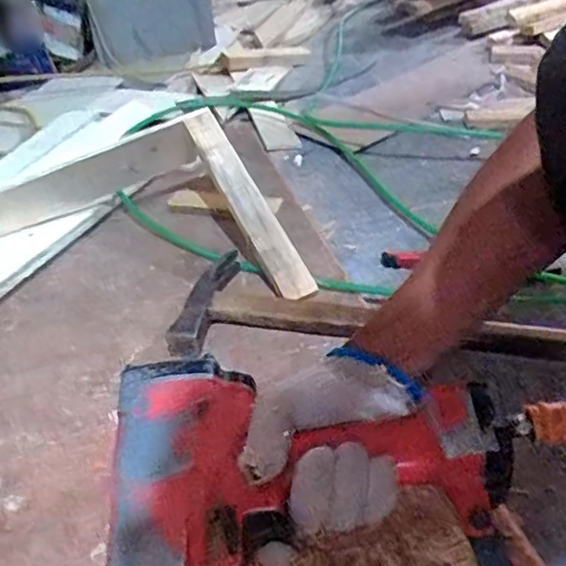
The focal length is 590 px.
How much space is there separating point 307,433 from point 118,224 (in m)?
0.504

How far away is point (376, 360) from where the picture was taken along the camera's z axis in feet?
1.351

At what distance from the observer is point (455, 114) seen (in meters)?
0.964

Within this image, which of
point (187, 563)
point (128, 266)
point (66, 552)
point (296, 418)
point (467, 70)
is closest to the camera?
point (187, 563)

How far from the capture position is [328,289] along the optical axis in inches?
25.10

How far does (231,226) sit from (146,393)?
40.4 centimetres

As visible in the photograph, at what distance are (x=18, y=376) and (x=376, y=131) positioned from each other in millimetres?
640

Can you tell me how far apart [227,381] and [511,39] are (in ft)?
3.395

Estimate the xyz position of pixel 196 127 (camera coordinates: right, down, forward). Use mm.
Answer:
(-102, -183, 698)

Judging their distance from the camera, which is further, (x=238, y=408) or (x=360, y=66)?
(x=360, y=66)

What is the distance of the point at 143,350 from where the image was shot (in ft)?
2.033

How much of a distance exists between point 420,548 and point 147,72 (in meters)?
1.082

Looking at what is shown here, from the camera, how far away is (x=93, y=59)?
4.307 feet

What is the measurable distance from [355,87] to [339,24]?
0.359 meters

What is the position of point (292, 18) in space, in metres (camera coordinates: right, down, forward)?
(0.024, -0.641, 1.429)

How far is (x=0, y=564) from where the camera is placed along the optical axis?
1.481ft

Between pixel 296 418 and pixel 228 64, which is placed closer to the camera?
pixel 296 418

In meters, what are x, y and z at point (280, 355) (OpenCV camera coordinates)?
(-0.002, 0.072, 0.589)

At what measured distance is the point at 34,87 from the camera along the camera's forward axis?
1.239m

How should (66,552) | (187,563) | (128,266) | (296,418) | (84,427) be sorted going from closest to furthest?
(187,563) < (296,418) < (66,552) < (84,427) < (128,266)

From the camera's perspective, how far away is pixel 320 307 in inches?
24.28

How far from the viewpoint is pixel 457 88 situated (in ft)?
3.413

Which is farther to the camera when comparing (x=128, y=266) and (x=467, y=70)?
(x=467, y=70)
